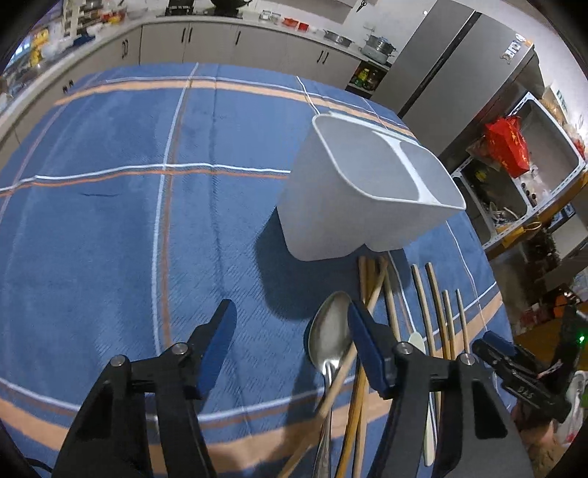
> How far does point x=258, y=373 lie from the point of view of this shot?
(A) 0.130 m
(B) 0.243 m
A
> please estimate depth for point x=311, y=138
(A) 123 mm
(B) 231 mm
A
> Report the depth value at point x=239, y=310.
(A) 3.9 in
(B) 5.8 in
B
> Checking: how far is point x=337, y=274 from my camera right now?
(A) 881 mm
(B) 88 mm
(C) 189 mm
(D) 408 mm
C
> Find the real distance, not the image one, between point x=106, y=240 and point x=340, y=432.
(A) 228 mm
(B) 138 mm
A
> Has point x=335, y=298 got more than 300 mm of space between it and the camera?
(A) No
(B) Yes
A
